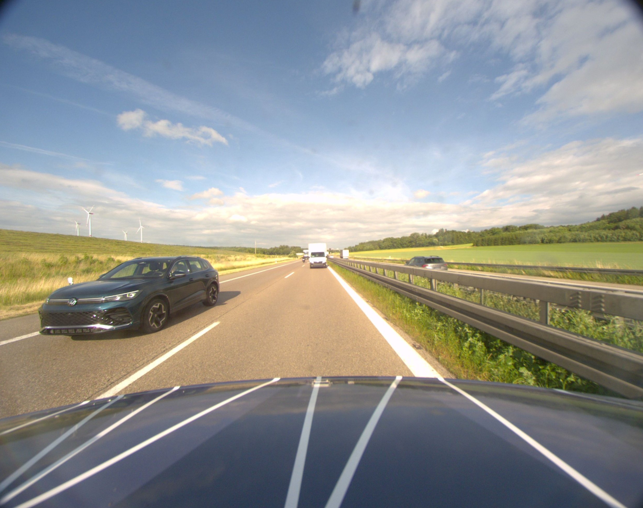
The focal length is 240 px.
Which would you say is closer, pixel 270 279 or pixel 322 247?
pixel 270 279

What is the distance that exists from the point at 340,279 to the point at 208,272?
960 centimetres

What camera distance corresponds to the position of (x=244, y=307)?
25.9 ft

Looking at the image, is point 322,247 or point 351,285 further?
point 322,247

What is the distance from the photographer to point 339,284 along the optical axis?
13.4m

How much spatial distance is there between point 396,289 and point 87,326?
22.1 ft

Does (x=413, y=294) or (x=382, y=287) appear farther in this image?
(x=382, y=287)

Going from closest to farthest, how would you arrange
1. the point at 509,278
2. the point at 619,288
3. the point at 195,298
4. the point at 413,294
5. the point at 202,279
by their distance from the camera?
the point at 413,294
the point at 195,298
the point at 202,279
the point at 619,288
the point at 509,278

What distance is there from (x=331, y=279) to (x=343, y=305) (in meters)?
8.17

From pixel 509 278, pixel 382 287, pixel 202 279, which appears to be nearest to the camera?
pixel 202 279

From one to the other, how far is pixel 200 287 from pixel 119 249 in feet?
204

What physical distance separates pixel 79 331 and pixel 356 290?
29.0ft

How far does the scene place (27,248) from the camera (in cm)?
3468

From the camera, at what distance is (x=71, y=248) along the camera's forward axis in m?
42.3

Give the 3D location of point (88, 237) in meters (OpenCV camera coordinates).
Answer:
(-68.61, -4.90, 69.20)

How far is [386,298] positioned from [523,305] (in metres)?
4.60

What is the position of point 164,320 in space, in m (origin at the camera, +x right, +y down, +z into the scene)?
(-3.52, 1.48, 5.25)

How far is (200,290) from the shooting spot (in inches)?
271

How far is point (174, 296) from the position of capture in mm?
5630

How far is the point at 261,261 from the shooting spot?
2025 inches

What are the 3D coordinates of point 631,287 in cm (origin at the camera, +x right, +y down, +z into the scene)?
(1505, 166, 1165)

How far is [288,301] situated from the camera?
853cm

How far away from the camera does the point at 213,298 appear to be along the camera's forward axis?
7.67m
